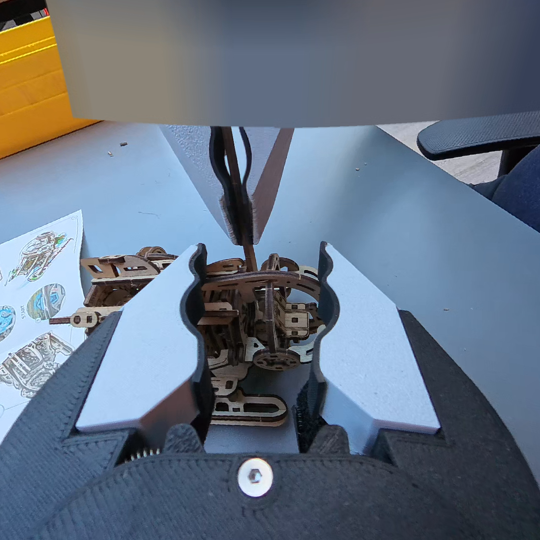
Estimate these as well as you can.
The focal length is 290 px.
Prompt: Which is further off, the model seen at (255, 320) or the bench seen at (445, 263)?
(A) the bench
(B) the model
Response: A

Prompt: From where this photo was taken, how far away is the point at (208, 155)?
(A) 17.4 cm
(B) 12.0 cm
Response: B

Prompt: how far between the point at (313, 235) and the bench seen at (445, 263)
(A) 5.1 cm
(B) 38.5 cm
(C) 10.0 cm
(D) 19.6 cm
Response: C

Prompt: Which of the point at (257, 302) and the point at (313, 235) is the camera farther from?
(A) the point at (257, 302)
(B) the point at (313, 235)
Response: B

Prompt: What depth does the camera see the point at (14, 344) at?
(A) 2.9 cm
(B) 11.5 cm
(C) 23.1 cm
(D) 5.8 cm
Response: C

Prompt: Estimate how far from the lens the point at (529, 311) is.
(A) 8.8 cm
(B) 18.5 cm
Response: B

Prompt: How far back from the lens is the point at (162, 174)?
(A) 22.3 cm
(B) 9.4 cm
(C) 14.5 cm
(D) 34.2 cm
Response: D

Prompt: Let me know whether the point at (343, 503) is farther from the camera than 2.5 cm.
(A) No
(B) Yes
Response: B

